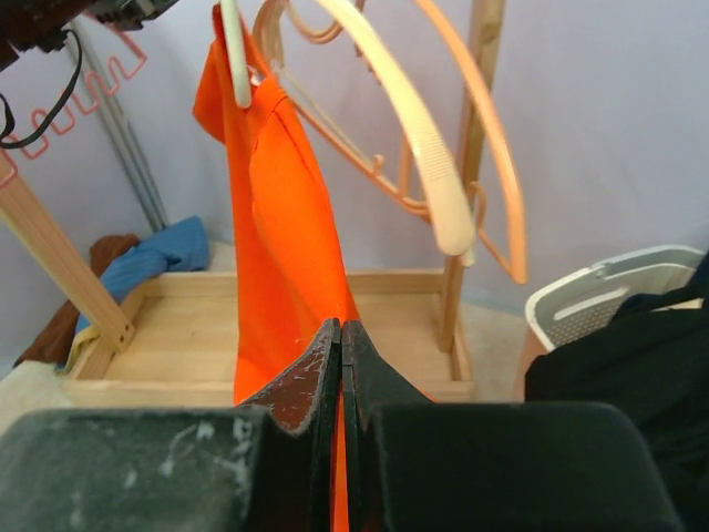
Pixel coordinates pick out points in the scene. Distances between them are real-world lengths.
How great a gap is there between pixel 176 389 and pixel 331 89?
1.558 feet

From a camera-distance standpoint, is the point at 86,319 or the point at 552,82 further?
the point at 86,319

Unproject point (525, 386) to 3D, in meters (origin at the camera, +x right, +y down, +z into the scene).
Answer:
(0.164, 0.111, 0.413)

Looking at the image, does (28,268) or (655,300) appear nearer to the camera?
(655,300)

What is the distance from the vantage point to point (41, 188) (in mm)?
733

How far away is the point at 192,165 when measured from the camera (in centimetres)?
84.5

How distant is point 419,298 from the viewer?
736 mm

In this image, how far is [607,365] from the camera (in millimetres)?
357

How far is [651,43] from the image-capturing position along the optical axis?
44.9 centimetres

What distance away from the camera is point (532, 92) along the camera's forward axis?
52.4cm

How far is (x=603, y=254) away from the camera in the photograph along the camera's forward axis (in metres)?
0.620

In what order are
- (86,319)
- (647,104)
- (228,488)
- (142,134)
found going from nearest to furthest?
(228,488) < (647,104) < (86,319) < (142,134)

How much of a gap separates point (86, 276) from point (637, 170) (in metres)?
0.745

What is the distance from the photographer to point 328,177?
0.736 metres

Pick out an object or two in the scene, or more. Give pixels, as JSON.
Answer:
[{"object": "white hanger", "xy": [233, 55]}, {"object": "orange t-shirt", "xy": [271, 222]}]

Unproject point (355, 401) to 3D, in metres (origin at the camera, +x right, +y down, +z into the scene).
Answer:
(0.000, 0.026, 0.084)

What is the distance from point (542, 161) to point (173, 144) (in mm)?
655

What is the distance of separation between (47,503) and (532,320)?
1.555ft
